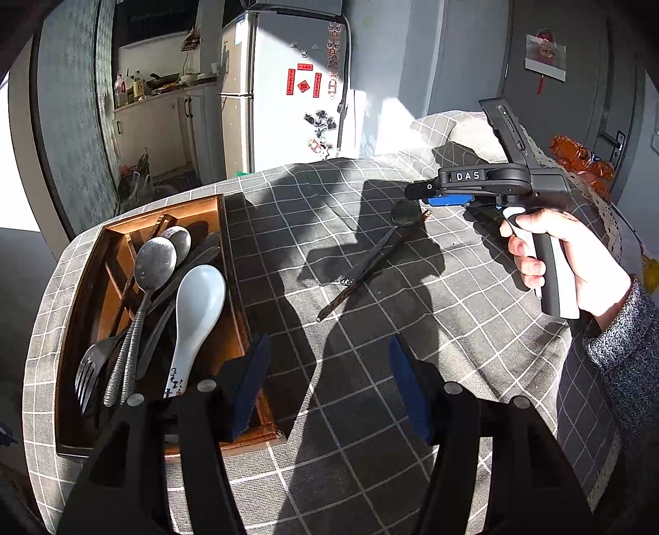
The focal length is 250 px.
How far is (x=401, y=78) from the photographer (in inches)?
24.41

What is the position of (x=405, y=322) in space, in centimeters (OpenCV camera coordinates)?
(6.6, 4.2, 20.3)

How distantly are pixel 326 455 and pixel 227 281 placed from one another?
143 millimetres

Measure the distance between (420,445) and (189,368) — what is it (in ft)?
0.52

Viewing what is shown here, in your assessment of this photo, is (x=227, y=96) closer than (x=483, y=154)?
No

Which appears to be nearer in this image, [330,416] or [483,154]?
[330,416]

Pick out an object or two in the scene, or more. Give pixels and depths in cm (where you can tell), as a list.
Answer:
- fork (88,370)
- worktop (412,329): 19.9 cm
- wooden tray (237,296): 17.7 cm
- fridge (280,82): 64.9 cm
- white ceramic spoon (193,312): 16.9 cm

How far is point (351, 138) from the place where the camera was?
934 millimetres

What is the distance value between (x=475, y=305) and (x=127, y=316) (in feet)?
1.06

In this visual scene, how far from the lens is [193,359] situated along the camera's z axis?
144 millimetres

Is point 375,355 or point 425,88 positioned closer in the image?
point 375,355

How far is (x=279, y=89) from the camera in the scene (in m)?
0.67

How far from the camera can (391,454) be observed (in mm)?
126

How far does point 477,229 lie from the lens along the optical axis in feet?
1.04

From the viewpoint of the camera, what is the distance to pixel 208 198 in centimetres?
27.8

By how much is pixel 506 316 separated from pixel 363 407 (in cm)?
18.0

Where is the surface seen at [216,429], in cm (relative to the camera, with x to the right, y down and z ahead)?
(-3.4, 4.8, 6.1)

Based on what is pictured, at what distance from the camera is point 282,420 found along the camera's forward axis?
140 millimetres
